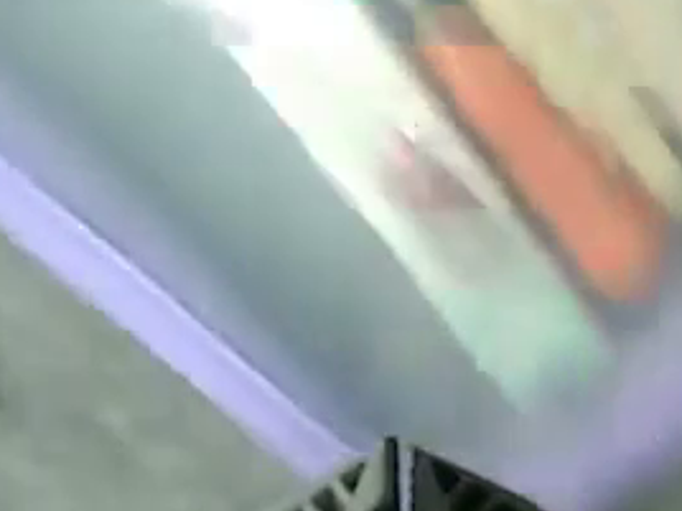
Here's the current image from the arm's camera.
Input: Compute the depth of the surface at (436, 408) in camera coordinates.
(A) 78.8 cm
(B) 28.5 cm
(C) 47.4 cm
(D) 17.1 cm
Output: D
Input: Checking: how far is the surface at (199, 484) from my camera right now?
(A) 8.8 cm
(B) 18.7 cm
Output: B
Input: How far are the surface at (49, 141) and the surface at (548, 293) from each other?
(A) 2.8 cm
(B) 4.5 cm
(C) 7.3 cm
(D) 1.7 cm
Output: C
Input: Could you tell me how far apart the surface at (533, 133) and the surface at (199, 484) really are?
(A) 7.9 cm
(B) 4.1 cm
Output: A
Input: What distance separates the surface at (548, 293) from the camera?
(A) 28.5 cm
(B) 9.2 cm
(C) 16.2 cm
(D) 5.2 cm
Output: C
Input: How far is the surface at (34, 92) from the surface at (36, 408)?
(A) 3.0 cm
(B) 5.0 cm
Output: B
